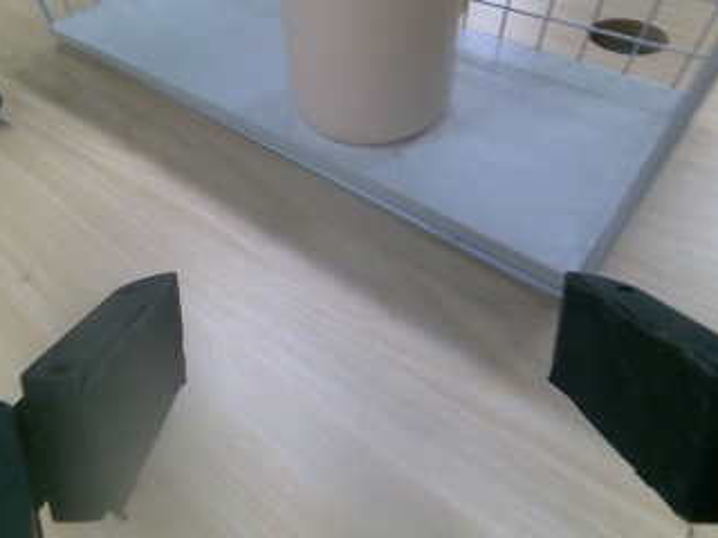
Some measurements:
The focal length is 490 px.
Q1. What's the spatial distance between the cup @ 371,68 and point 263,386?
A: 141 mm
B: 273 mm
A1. A: 141 mm

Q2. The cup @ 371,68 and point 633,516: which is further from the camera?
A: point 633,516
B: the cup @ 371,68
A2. B: the cup @ 371,68

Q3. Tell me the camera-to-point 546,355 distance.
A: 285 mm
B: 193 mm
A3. B: 193 mm

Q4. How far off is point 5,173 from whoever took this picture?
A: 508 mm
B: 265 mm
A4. B: 265 mm

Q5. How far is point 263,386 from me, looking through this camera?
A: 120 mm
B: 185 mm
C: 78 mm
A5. B: 185 mm

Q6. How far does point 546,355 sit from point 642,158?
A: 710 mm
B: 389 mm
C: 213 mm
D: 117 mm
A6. D: 117 mm

